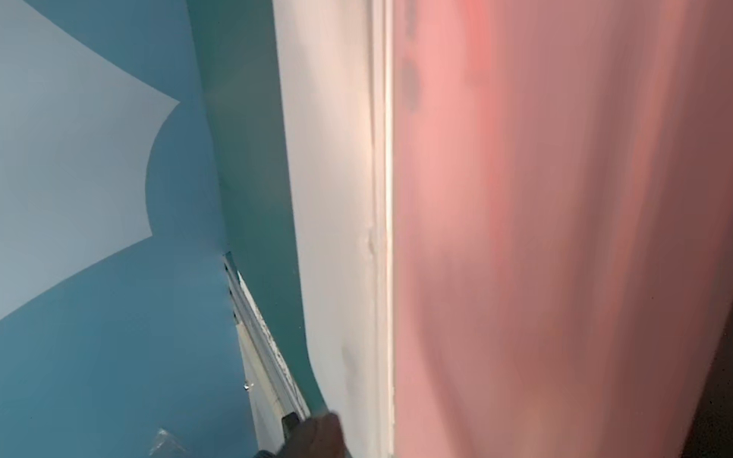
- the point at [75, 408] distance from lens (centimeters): 59
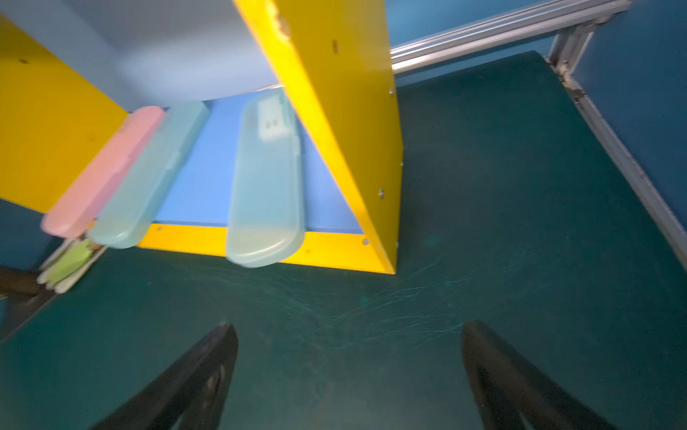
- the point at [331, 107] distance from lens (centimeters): 11
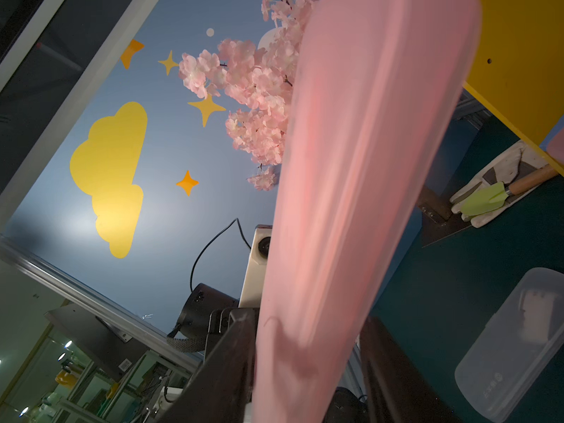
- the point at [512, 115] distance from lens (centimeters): 29
